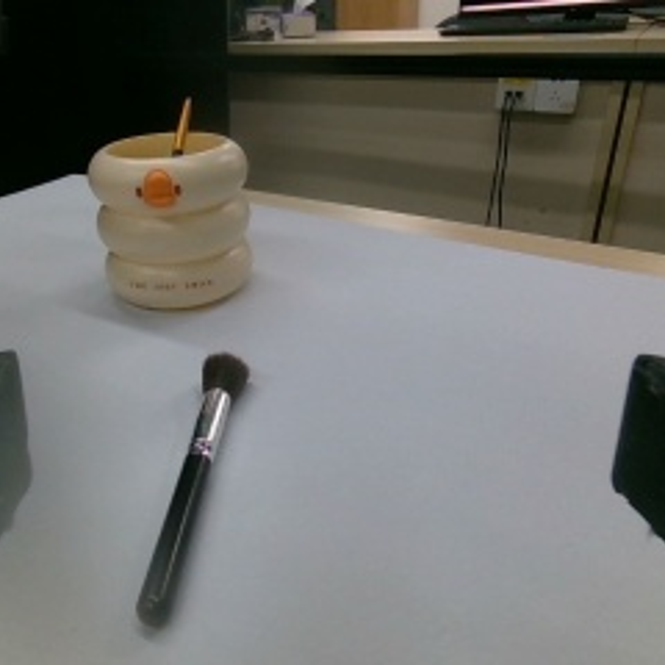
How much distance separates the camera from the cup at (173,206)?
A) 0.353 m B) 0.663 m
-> A)
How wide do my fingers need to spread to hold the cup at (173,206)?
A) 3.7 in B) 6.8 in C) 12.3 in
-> A)
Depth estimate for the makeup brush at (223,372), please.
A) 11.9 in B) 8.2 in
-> A)
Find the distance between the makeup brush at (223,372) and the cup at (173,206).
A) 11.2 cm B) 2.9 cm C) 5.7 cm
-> A)
